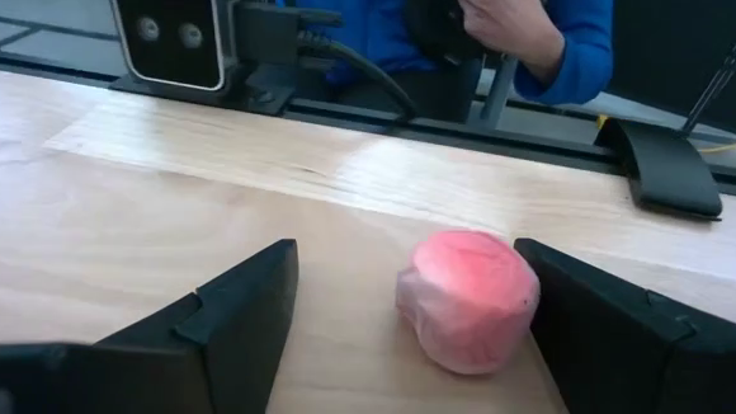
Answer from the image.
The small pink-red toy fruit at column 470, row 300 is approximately three centimetres in width.
